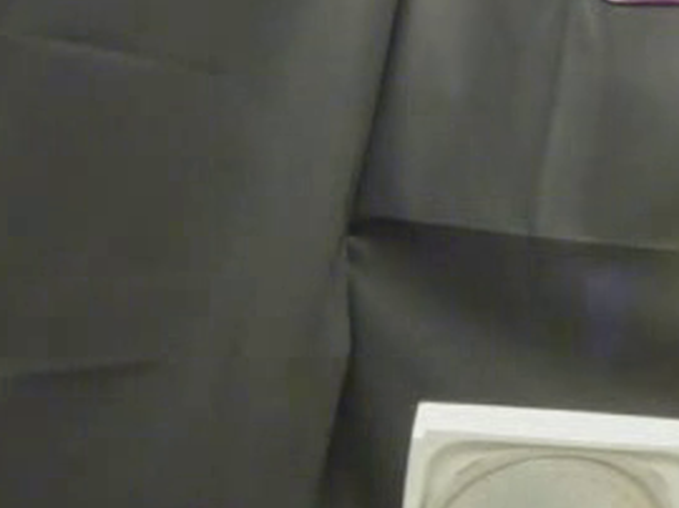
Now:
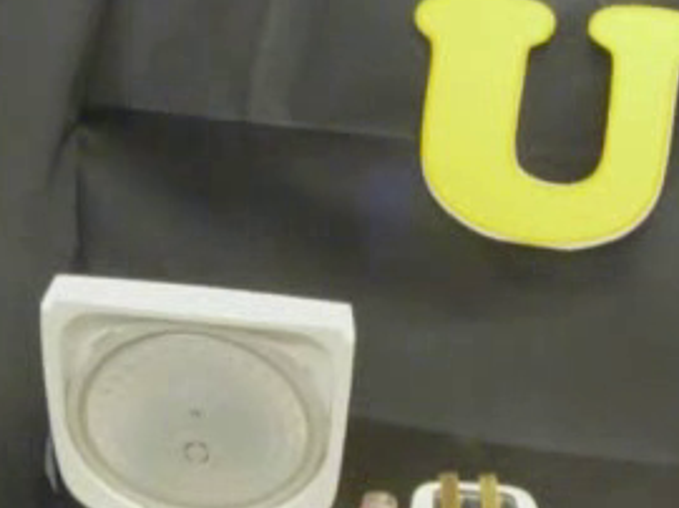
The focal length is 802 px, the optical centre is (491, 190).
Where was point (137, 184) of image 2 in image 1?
[411, 294]
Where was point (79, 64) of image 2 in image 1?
[353, 173]
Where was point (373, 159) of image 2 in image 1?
[663, 271]
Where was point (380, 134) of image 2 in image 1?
[674, 248]
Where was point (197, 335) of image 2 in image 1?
[569, 456]
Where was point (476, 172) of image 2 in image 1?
out of view
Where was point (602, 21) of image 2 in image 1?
out of view
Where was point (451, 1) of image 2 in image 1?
out of view
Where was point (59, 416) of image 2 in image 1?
out of view
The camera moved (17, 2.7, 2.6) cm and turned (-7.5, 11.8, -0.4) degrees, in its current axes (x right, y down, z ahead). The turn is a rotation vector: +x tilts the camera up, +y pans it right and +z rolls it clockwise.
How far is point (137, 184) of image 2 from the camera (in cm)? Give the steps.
In image 1: (411, 294)
Lens distortion: too large to triangulate
Estimated depth ≈ 110.0 cm
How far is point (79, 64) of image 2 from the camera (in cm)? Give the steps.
In image 1: (353, 173)
Lens distortion: too large to triangulate
Estimated depth ≈ 111.1 cm
